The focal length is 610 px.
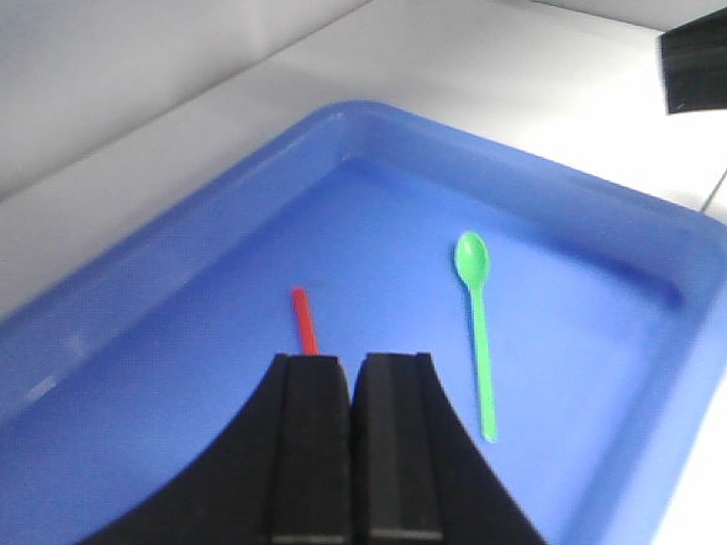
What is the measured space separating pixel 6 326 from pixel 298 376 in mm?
220

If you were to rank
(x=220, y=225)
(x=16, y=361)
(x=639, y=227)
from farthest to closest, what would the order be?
(x=220, y=225) → (x=639, y=227) → (x=16, y=361)

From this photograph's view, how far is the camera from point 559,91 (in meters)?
0.46

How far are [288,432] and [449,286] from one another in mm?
231

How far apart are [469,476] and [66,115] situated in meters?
0.41

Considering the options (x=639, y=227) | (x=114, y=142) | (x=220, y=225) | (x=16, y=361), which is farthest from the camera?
(x=114, y=142)

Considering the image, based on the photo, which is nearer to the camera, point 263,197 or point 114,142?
point 263,197

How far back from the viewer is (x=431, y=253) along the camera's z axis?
334mm

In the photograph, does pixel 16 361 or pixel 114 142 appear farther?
pixel 114 142

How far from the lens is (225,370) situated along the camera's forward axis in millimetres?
285

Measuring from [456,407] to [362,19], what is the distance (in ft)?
1.37

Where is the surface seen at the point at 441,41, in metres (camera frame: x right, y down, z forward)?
(0.067, -0.201, 0.522)

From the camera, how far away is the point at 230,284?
322mm

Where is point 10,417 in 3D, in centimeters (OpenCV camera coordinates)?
(-15.6, 6.4, 27.1)

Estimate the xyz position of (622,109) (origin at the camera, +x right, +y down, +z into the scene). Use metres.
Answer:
(0.185, -0.117, 0.434)

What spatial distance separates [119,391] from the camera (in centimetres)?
27.9

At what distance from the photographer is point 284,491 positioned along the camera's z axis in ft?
0.26

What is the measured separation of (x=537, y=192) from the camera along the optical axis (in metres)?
0.34

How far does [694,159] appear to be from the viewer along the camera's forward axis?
390 mm

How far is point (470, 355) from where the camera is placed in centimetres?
28.5

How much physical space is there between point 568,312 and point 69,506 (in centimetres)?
23.4

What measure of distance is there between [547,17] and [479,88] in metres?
0.14

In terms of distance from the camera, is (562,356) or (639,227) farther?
(639,227)
